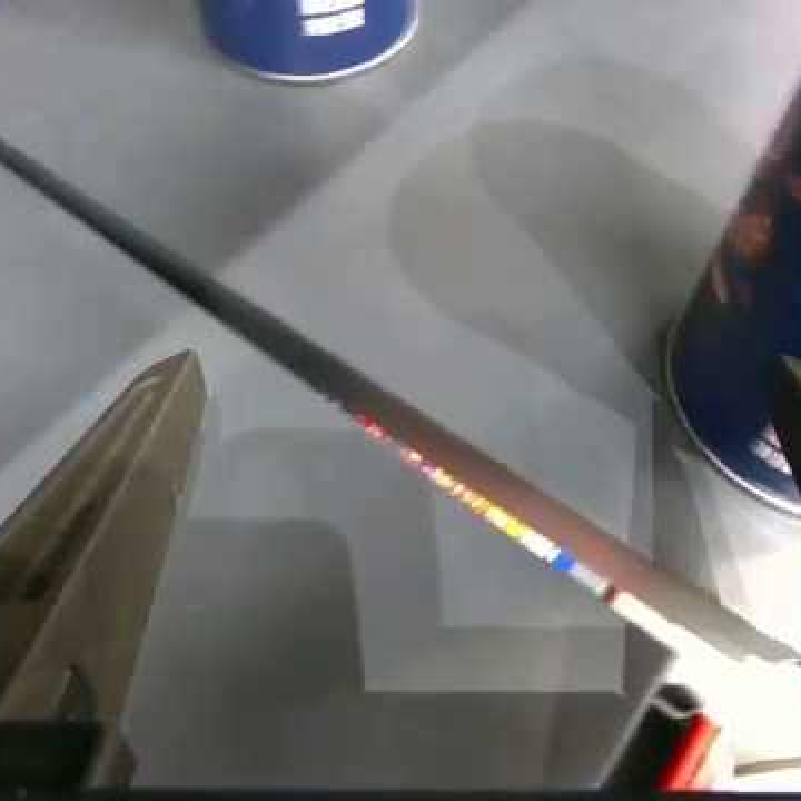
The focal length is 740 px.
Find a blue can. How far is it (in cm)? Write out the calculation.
Position in the image: (294, 41)
Edges: (212, 41), (408, 41)
Apparent span = 408 − 212 = 196 px
Physical span ≈ 5.8 cm
Depth = focal length × physical span / apparent span = 740 × 5.8 / 196 = 21.9 cm
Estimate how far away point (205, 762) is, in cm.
13.1
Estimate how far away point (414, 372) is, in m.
0.171
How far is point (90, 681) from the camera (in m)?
0.083
